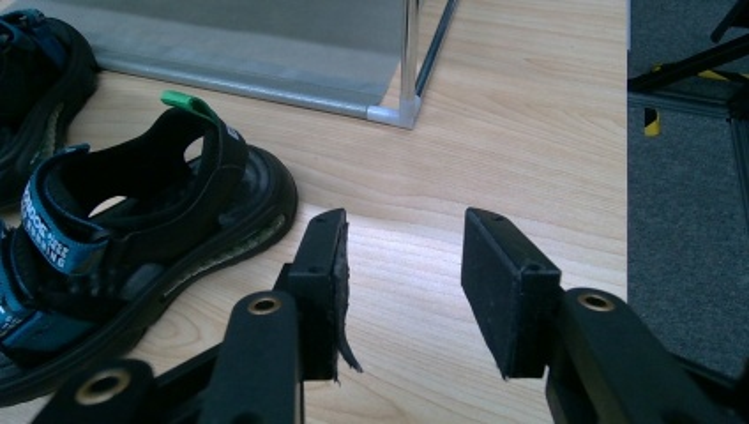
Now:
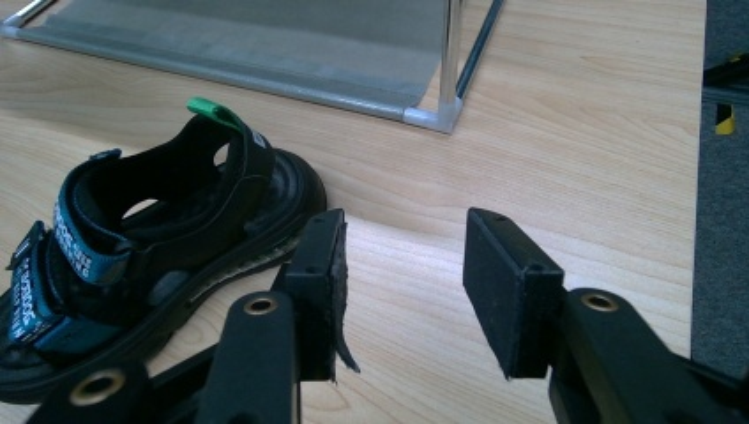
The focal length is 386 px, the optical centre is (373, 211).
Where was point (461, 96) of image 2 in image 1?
[420, 94]
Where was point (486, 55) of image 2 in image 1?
[441, 57]
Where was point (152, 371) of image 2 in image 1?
hidden
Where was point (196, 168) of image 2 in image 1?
[167, 164]
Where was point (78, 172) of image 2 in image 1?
[48, 165]
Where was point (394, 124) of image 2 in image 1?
[358, 121]
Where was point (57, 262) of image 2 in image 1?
[24, 258]
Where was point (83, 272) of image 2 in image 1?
[59, 263]
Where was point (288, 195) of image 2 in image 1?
[260, 188]
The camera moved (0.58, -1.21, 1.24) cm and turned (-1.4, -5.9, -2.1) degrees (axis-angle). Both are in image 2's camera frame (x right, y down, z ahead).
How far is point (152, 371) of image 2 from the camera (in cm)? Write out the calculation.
Match in image 1: hidden, so can't triangulate
Depth ≈ 20.5 cm
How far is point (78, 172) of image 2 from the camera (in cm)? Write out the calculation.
Match in image 1: (48, 165)
Lens distortion: small
With the camera's turn undone = (48, 165) rotated by (1.4, 5.9, 2.1) degrees = (112, 149)
Disparity in x = 112 − 78 = 34 px
Pixels from centre = 112 − 373 = -261 px
Depth = (focal length × move right − pixels from centre × move ahead) / disparity = (386 × 0.58 − (-261) × 1.24) / 34 = (223.88 − (-323.64)) / 34 = 547.52 / 34 = 16.1 cm
